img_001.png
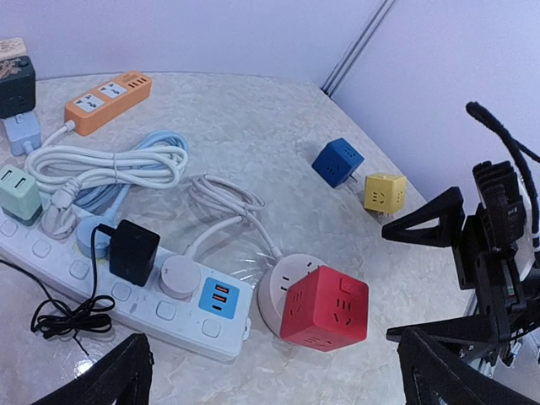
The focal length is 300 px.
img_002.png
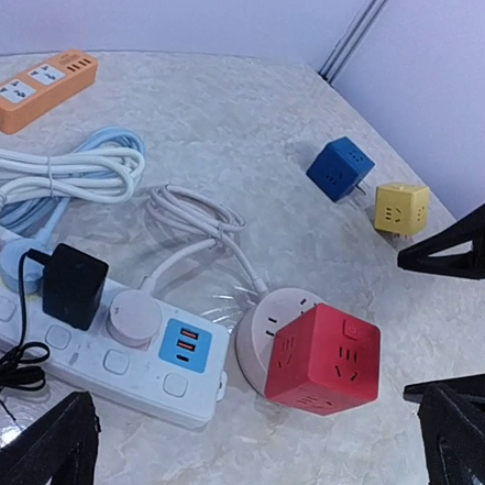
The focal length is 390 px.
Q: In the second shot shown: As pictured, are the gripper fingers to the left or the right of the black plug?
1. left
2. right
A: 2
